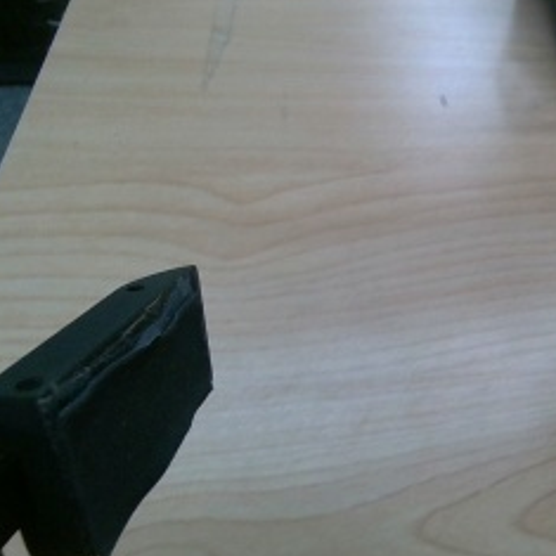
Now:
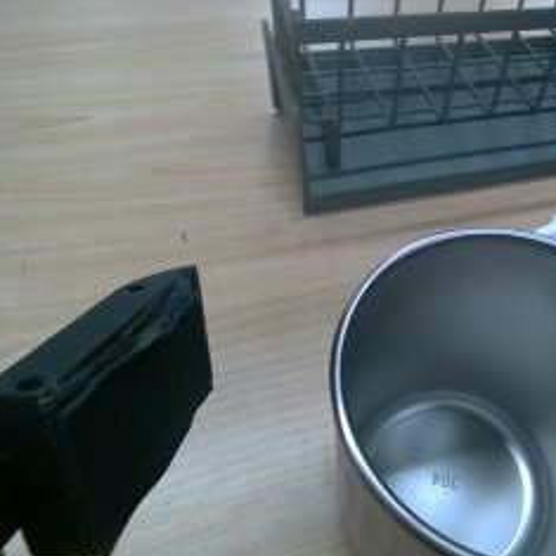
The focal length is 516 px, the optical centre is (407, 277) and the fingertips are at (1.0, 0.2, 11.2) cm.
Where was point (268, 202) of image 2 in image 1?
[530, 76]
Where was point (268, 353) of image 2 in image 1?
[550, 230]
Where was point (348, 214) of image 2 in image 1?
out of view
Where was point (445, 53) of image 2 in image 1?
out of view
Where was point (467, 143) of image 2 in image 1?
out of view
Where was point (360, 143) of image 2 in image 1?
out of view
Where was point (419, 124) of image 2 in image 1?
out of view
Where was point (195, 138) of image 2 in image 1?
[442, 4]
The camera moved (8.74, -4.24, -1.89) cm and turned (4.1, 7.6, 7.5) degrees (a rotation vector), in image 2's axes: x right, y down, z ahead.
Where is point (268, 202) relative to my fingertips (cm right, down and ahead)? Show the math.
Same point in image 1: (530, 76)
Lens distortion: small
Without the rotation = (530, 76) rotated by (-4.1, -7.6, -7.5) degrees = (434, 111)
Disparity in x = 434 - 268 = 166 px
Pixels from centre = 434 - 407 = 27 px
Depth = (focal length × move right - pixels from centre × move ahead) / disparity = (516 × 8.74 - 27 × (-1.89)) / 166 = (4509.84 - (-51.03)) / 166 = 4560.87 / 166 = 27.5 cm
Right of the camera = (x - centre x) × depth / focal length = (268 - 407) × 27.5 / 516 = -7.4 cm
Down from the camera = (y - centre y) × depth / focal length = (202 - 277) × 27.5 / 516 = -4.0 cm
Offset = (right, down, depth) - fingertips = (-7.4, -4.0, 27.5) - (1.0, 0.2, 11.2) = (-8.4, -4.2, 16.3) cm
Is that point where the fingertips would close? no
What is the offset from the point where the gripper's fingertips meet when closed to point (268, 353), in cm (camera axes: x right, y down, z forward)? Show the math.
Same point in image 1: (550, 230)
Lens distortion: small
Without the rotation = (550, 230) rotated by (-4.1, -7.6, -7.5) degrees = (473, 254)
Disparity in x = 473 - 268 = 205 px
Pixels from centre = 473 - 407 = 66 px
Depth = (focal length × move right - pixels from centre × move ahead) / disparity = (516 × 8.74 - 66 × (-1.89)) / 205 = (4509.84 - (-124.74)) / 205 = 4634.58 / 205 = 22.6 cm
Right of the camera = (x - centre x) × depth / focal length = (268 - 407) × 22.6 / 516 = -6.1 cm
Down from the camera = (y - centre y) × depth / focal length = (353 - 277) × 22.6 / 516 = 3.3 cm
Offset = (right, down, depth) - fingertips = (-6.1, 3.3, 22.6) - (1.0, 0.2, 11.2) = (-7.1, 3.1, 11.4) cm
Is that point where the fingertips would close? no
